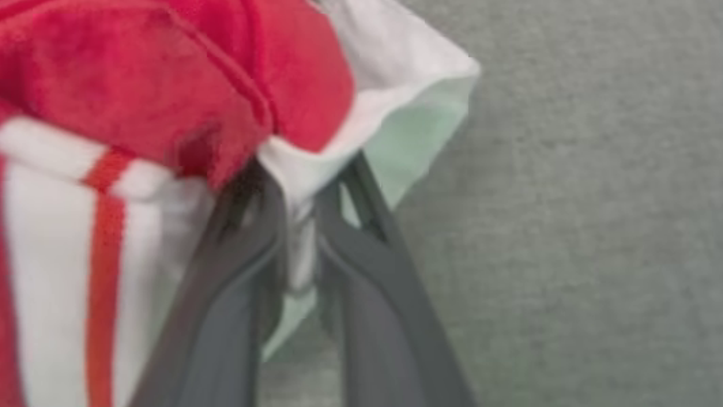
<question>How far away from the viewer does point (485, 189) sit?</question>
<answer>16 centimeters.</answer>
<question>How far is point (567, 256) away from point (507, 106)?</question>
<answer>4 centimeters.</answer>
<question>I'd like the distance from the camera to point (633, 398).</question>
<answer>15 centimeters.</answer>
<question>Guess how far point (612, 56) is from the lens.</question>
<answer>17 centimeters.</answer>
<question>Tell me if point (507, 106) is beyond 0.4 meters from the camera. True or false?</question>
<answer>False.</answer>
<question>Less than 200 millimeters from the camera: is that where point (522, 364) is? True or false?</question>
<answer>True.</answer>
